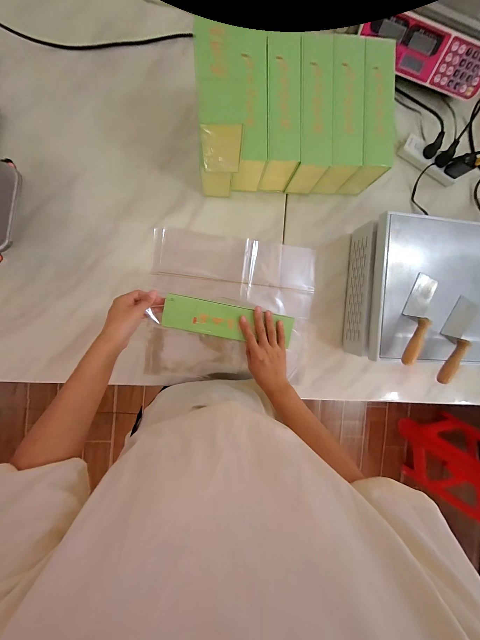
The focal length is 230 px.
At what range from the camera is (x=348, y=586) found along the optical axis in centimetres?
17.2

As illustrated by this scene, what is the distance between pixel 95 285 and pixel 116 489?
45.9cm

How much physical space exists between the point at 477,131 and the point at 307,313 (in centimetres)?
71.0

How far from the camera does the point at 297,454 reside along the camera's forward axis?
0.957 ft

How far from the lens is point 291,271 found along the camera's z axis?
1.973 ft

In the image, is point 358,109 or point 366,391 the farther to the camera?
point 366,391

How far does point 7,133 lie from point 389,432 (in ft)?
6.713

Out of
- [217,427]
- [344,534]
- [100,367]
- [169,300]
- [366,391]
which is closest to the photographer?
[344,534]

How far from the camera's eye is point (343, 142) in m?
0.477

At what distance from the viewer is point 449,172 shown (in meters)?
0.610

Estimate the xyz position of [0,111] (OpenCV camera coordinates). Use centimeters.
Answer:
(-50.7, -44.2, 48.6)

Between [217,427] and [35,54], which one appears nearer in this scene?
[217,427]

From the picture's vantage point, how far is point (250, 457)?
27.3 cm

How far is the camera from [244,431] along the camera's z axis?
0.312 metres

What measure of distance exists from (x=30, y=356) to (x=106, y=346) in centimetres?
34.4

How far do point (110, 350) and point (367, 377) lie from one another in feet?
2.016

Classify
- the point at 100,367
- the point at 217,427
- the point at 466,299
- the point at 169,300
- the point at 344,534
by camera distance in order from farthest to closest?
1. the point at 466,299
2. the point at 169,300
3. the point at 100,367
4. the point at 217,427
5. the point at 344,534

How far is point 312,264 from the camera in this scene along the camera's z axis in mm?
609

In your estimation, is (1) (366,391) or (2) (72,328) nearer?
(2) (72,328)

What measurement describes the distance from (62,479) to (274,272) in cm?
53.4

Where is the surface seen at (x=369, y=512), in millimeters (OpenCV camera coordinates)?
(136, 202, 241)

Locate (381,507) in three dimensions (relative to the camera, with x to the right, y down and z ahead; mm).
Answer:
(172, 228, 279)

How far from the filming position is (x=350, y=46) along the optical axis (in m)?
0.469
